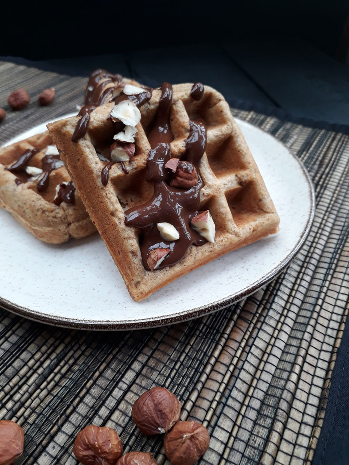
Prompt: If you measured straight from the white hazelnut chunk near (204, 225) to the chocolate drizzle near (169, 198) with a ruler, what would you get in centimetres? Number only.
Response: 1.9

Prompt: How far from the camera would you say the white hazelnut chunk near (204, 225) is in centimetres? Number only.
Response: 25.9

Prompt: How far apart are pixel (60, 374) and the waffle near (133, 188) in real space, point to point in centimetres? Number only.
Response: 8.5

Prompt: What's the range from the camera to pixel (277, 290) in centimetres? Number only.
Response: 27.5

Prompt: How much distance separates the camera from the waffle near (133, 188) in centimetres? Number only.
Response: 26.9

